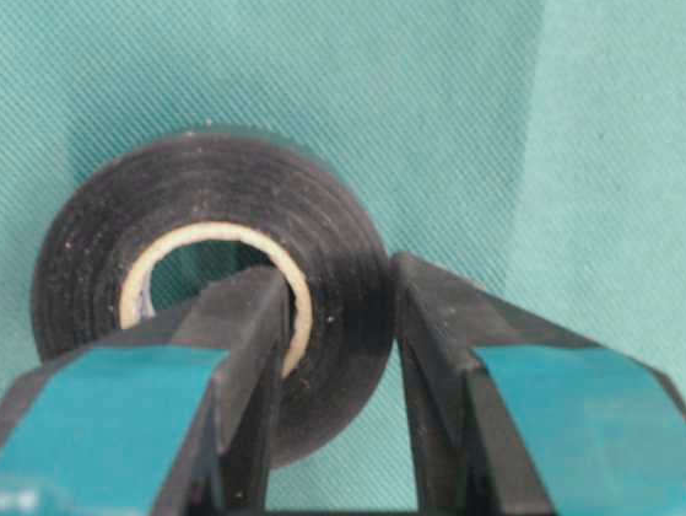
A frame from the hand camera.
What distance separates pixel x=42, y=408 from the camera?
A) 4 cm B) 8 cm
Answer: B
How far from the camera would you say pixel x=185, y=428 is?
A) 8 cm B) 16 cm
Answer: A
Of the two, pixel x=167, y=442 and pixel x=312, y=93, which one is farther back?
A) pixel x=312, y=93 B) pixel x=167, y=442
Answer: A
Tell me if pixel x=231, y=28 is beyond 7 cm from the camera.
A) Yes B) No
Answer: A
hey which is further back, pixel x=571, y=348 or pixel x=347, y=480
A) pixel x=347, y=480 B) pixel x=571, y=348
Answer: A
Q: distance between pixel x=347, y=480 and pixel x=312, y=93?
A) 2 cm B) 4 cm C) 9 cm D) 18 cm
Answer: C
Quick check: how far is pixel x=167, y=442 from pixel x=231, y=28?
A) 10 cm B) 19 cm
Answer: A
